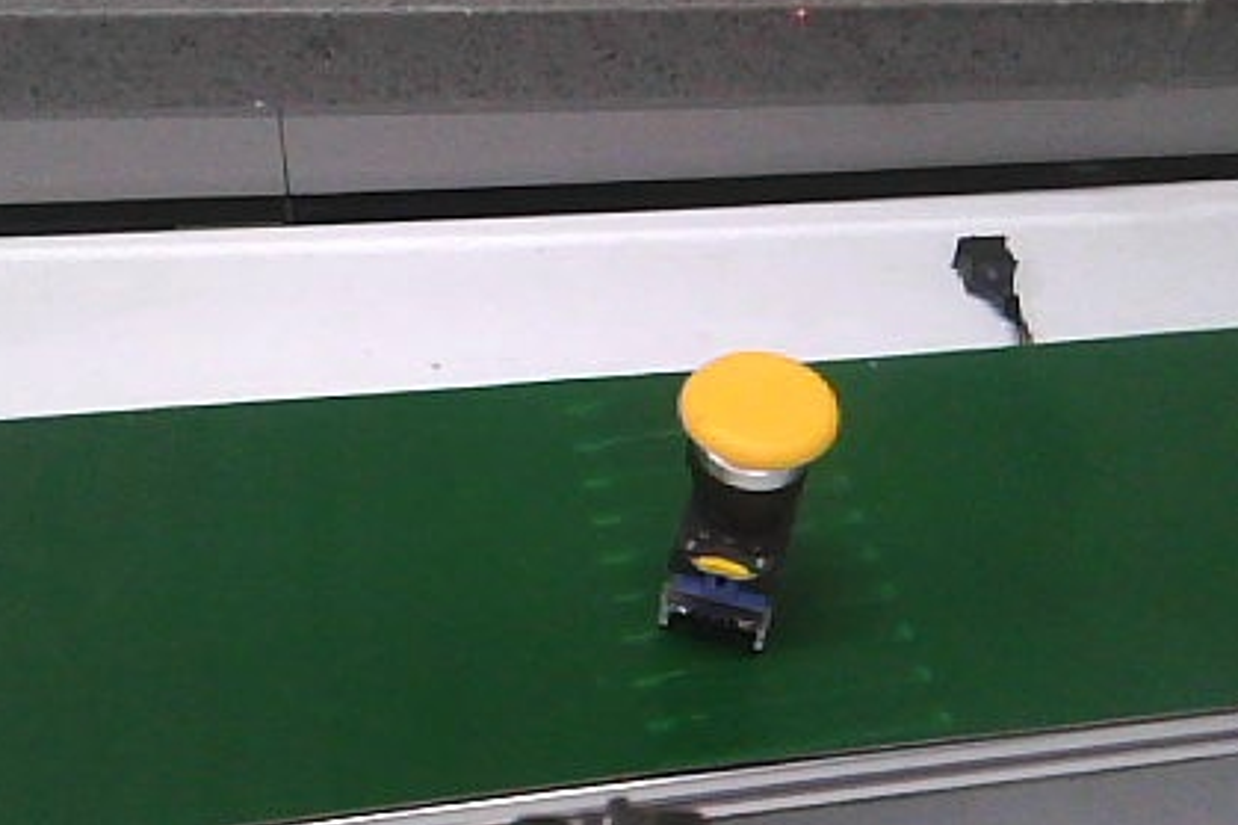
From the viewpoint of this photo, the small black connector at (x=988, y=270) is 60.0 centimetres away.
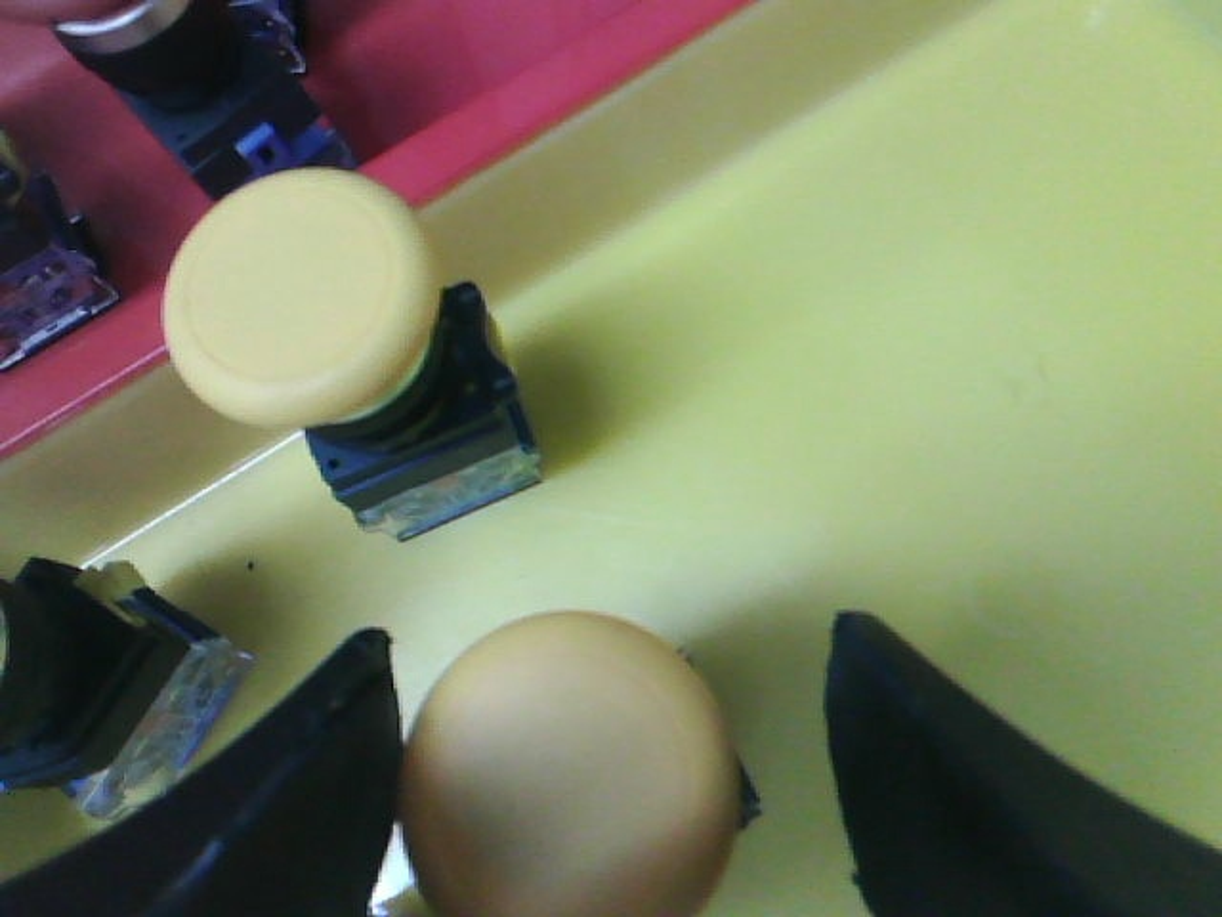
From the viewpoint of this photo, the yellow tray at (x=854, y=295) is 20.1 centimetres away.
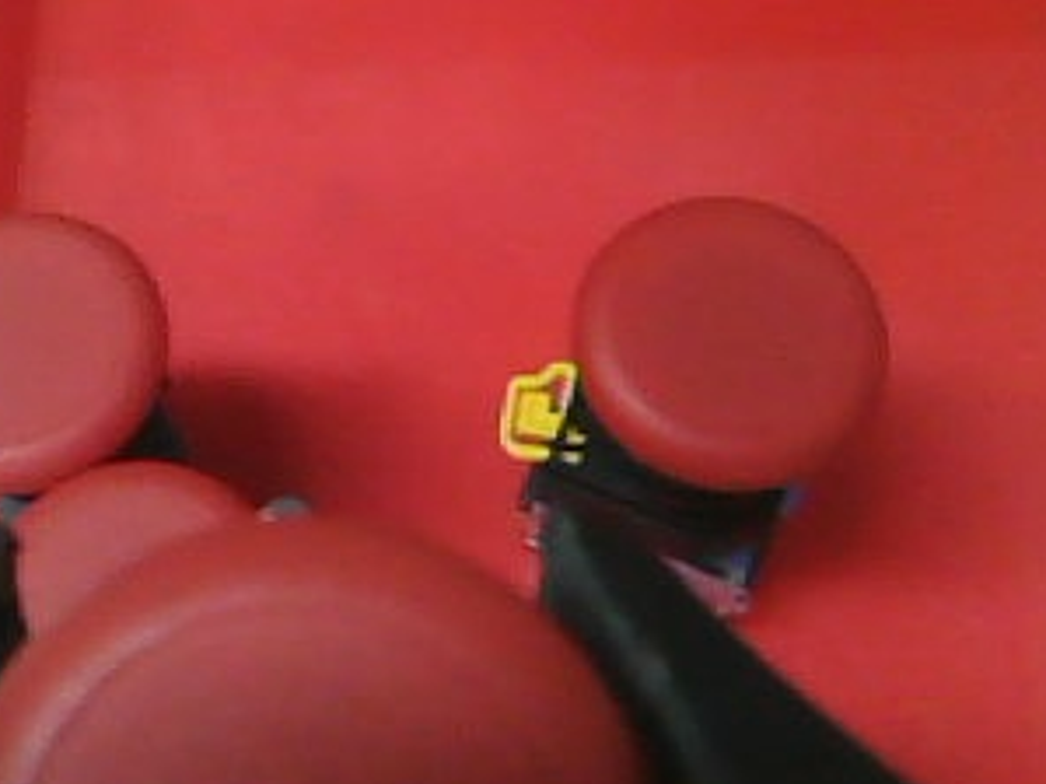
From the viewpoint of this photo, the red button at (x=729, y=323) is 21.6 centimetres away.
